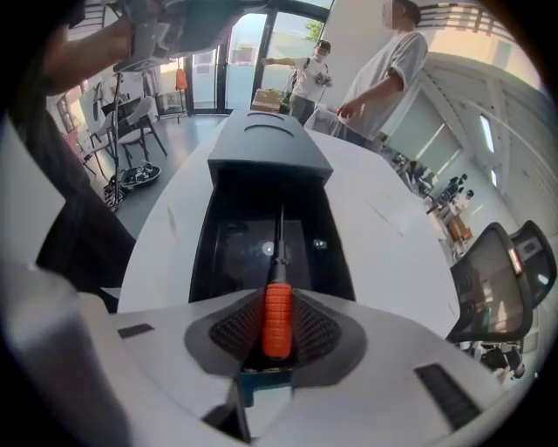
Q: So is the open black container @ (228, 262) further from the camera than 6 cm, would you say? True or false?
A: True.
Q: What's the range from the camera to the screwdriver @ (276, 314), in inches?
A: The screwdriver @ (276, 314) sits about 3.7 in away.
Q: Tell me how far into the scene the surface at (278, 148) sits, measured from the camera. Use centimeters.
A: 16.2 cm.
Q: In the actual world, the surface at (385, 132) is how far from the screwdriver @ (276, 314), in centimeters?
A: Around 433.2 cm, point to point.
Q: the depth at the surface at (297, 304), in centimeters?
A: That's 9.0 cm.
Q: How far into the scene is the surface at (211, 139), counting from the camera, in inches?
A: It's roughly 11.3 in from the lens.
